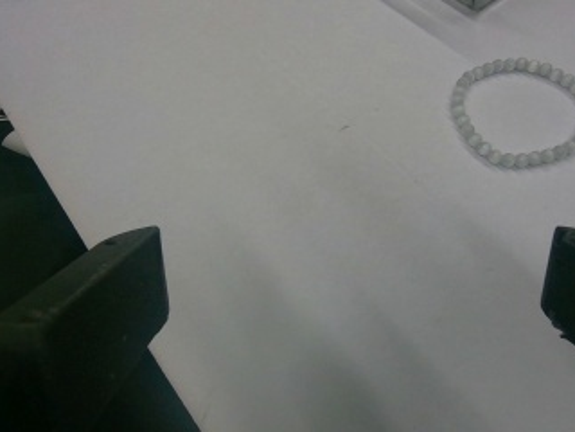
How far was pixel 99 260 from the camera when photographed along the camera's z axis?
0.076 metres

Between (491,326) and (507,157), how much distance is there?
7.3 centimetres

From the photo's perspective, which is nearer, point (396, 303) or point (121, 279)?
point (121, 279)

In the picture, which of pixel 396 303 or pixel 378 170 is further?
pixel 378 170

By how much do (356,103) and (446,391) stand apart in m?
0.129

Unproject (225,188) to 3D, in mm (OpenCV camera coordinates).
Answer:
(-27, -12, 174)

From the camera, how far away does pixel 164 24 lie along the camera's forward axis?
22.9 cm

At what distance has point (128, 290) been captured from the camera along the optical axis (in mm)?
78

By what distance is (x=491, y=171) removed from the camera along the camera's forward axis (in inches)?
6.34

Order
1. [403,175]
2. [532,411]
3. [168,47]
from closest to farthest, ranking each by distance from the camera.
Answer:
[532,411]
[403,175]
[168,47]

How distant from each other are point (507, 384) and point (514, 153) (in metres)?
0.096

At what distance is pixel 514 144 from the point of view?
0.543 feet

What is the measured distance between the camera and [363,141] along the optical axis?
176 millimetres

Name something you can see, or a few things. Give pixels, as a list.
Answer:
- bead bracelet (521, 112)

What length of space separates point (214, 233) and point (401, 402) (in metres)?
0.095

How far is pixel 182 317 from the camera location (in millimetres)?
150

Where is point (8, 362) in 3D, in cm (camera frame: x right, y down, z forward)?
(-3.9, 2.0, 5.7)

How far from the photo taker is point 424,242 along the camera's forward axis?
151 mm
